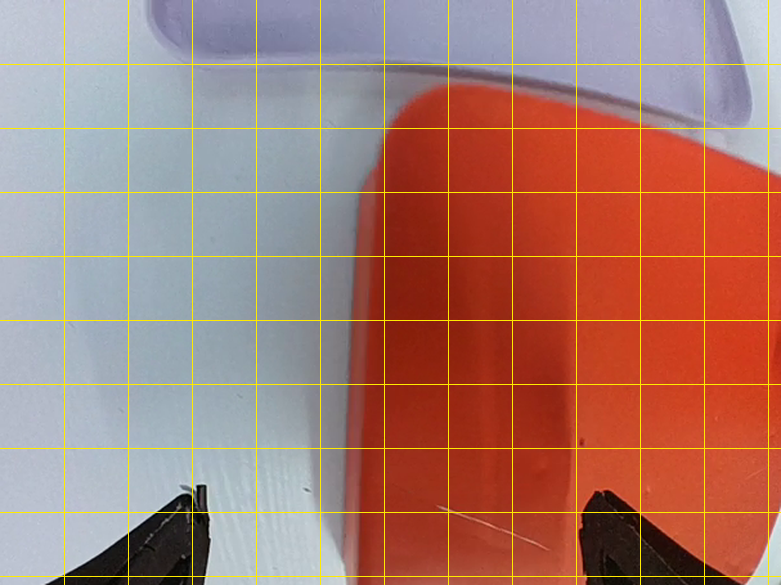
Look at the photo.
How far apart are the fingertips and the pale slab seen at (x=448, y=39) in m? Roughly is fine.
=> 0.17
